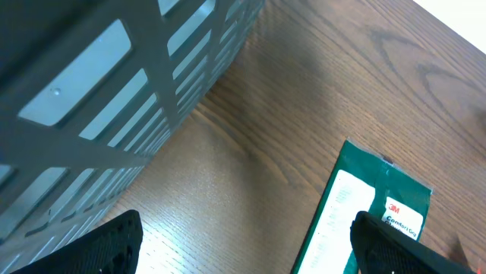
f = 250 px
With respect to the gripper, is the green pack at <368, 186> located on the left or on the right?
Right, no doubt.
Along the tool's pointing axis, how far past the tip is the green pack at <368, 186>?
Looks like 17.5 centimetres.
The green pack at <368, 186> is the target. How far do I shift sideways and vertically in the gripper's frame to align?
It's 15.3 centimetres right and 11.6 centimetres down in the gripper's frame.
